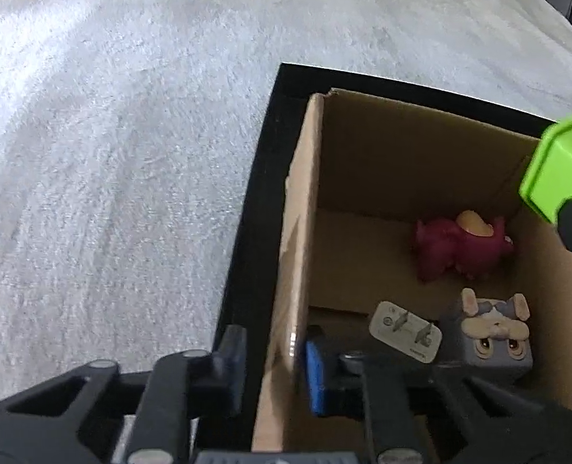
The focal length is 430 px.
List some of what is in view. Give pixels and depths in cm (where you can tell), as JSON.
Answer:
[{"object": "white flat-pronged charger plug", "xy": [405, 324], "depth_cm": 18.5}, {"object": "magenta rubber animal toy", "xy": [462, 247], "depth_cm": 22.8}, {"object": "open brown cardboard box", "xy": [310, 218]}, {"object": "shallow black tray", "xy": [264, 172], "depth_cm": 26.9}, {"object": "pale fleecy blanket", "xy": [51, 138], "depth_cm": 29.2}]

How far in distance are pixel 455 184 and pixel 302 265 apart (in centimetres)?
12.9

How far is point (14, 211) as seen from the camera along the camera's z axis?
252 millimetres

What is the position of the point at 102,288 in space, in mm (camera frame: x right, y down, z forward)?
(-106, 33, 230)

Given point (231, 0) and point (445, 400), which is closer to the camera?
point (445, 400)

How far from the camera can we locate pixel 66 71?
1.126ft

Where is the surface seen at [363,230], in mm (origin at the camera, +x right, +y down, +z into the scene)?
(46, -1, 253)

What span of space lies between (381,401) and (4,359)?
0.725 feet

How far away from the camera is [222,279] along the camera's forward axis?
0.790ft

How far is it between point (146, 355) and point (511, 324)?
19.1 centimetres

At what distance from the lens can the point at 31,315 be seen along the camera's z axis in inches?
8.48

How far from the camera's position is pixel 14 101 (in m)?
0.32

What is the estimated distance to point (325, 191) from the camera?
0.24 metres

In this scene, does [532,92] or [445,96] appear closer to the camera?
[445,96]

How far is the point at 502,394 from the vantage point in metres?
0.08

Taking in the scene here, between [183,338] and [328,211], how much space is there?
112 millimetres

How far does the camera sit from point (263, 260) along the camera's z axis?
0.779ft

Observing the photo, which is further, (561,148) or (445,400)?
(561,148)
